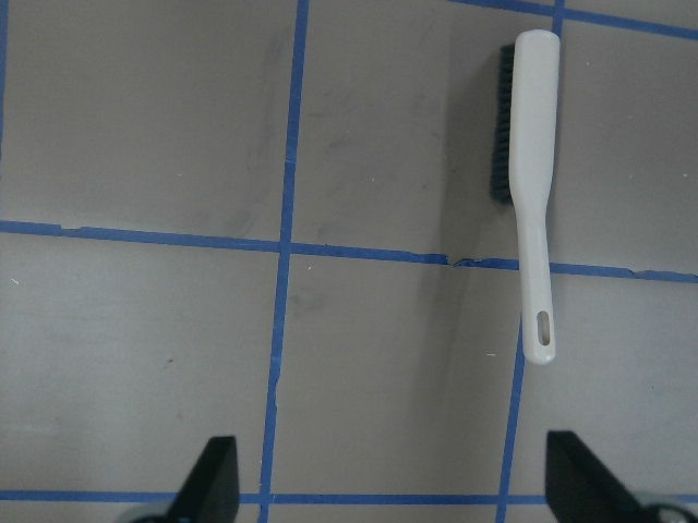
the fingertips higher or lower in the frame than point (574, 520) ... higher
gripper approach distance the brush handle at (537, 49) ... 28.1 centimeters
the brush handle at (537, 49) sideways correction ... right: 13.9 centimeters
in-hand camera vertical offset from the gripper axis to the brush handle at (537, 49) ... up: 20.6 centimeters
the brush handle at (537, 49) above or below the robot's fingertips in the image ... above
